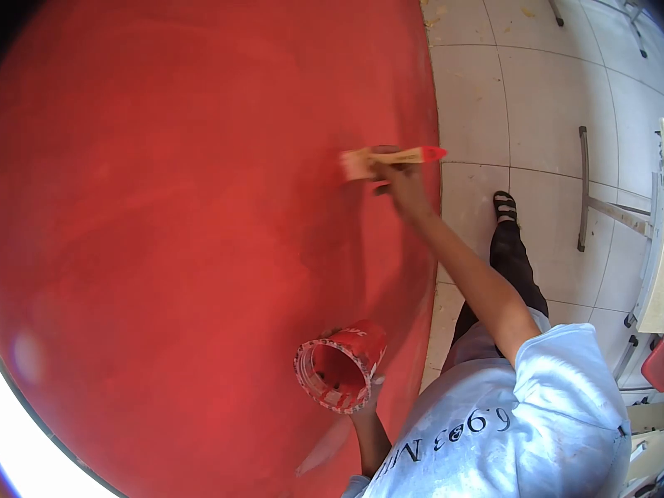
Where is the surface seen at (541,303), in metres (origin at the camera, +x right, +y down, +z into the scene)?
(0.469, 0.116, 0.422)

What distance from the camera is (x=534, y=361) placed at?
0.182 metres

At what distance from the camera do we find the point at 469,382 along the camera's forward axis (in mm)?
278

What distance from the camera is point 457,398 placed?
0.855ft

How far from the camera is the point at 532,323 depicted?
25.6 centimetres

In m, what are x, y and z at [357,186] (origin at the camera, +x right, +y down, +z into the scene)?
(0.044, -0.110, 0.443)

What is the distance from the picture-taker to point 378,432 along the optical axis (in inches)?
12.29

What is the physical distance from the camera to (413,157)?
0.343 meters

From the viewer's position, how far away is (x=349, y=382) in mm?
284

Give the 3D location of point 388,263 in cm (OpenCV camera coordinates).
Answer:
(13.8, 3.5, 61.1)

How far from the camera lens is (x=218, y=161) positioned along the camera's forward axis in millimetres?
236

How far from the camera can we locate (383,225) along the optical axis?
0.560 m
